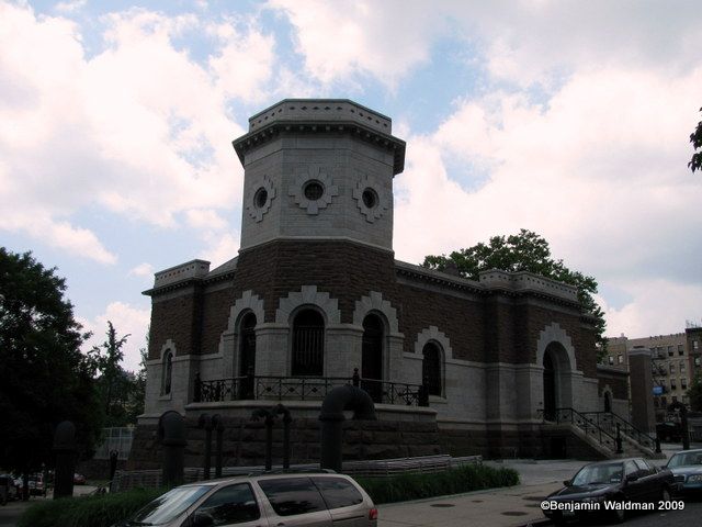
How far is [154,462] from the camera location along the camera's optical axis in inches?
951

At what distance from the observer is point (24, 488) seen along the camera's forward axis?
36.3 metres

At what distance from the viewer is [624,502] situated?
1342 centimetres

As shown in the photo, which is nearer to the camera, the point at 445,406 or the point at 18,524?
the point at 18,524

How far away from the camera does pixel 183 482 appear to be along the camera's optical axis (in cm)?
1689

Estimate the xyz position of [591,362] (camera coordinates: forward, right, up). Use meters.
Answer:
(36.38, 12.63, -5.21)

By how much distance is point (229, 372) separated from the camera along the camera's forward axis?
23.9 metres

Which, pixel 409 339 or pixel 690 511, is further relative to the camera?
pixel 409 339

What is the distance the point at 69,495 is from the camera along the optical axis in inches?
650

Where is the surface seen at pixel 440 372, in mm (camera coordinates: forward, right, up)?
(29359, 3785, -4621)

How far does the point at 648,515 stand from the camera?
14.1m

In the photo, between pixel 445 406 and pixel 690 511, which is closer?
pixel 690 511

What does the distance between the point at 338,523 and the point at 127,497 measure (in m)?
6.01

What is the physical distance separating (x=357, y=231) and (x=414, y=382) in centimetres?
743

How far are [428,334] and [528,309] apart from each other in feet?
18.6

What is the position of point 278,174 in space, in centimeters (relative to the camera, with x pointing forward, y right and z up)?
(2397, -252, 309)

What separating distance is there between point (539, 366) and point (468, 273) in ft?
50.7

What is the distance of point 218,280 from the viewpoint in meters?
29.2

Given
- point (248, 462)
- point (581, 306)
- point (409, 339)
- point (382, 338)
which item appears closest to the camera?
point (248, 462)

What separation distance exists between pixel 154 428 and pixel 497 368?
14.8m

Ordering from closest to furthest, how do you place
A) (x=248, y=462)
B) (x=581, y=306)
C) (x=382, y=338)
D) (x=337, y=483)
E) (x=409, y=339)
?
1. (x=337, y=483)
2. (x=248, y=462)
3. (x=382, y=338)
4. (x=409, y=339)
5. (x=581, y=306)

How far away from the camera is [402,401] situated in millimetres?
23328

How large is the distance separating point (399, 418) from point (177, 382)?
1186 cm
